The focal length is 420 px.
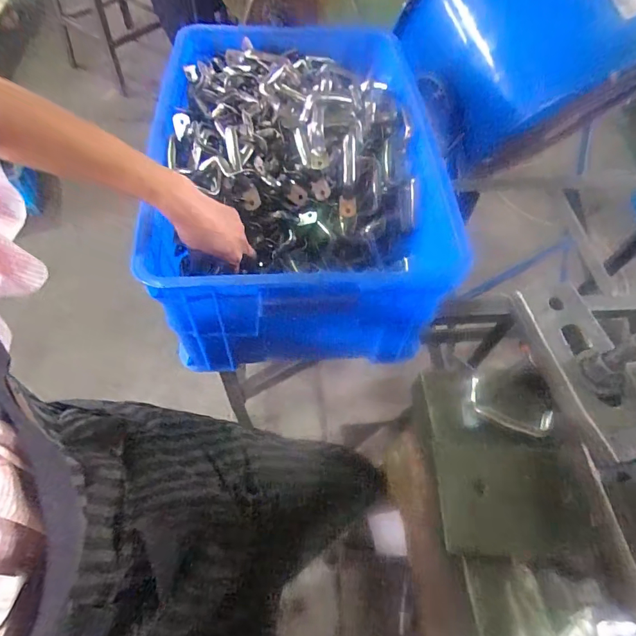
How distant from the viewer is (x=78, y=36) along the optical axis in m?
1.746

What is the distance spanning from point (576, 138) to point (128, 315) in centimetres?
121.3

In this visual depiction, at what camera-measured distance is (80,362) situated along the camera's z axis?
1187 mm

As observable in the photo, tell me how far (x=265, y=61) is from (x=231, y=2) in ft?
3.642

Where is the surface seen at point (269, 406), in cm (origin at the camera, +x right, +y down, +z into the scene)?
(-13.2, 24.1, 115.8)

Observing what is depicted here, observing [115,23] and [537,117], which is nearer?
[537,117]

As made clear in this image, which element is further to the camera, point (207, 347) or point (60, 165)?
point (207, 347)

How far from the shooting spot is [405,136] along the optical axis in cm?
60.3

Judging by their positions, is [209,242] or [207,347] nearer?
[209,242]

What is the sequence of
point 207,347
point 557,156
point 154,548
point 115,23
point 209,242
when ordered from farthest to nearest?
point 115,23 → point 557,156 → point 207,347 → point 209,242 → point 154,548

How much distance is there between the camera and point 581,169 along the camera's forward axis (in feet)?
3.122

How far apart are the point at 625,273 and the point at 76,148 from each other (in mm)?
1233

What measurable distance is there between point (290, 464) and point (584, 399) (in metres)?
0.345

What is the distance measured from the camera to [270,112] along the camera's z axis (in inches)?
22.77

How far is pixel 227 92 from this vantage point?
604 millimetres

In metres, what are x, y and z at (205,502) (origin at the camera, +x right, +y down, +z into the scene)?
(-0.109, 0.178, 0.410)

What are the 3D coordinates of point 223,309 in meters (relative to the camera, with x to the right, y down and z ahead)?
(-0.101, -0.009, 0.457)

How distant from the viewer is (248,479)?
481 mm

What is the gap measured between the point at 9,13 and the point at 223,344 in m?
2.328

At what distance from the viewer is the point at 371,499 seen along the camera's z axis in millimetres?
601

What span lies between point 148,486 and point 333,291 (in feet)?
0.837

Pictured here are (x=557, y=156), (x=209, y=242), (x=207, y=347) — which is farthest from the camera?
(x=557, y=156)

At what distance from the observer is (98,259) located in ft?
4.097
